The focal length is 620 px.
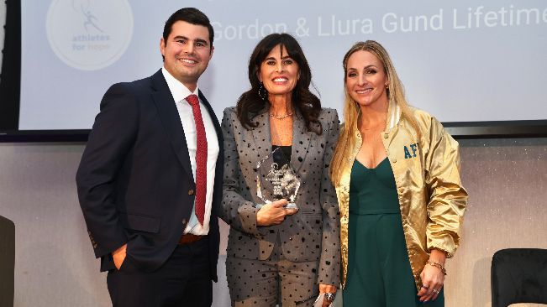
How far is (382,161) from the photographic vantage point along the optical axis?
272 cm

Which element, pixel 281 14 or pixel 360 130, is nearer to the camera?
pixel 360 130

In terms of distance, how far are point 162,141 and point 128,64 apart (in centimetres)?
161

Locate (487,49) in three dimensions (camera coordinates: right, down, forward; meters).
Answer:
(1.23, -0.60, 3.55)

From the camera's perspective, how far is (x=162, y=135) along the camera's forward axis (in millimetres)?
2518

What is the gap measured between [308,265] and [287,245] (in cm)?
12

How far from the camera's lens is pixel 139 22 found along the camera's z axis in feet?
13.0

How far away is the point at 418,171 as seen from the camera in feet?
8.84

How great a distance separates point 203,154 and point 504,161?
2.07 metres

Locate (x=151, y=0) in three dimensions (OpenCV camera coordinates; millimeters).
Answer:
(-783, -986, 3973)

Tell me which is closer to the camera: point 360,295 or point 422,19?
point 360,295

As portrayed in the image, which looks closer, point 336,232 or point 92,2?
point 336,232

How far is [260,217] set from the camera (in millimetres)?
2473

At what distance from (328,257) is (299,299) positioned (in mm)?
205

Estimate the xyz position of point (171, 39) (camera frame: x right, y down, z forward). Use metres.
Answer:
(-0.44, -0.50, 2.69)

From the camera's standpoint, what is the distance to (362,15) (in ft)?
12.1

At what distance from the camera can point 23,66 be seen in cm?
407

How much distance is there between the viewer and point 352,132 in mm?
2844

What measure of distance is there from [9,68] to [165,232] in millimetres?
2234

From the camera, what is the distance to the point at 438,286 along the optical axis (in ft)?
8.61

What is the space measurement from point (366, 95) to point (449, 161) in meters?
0.47
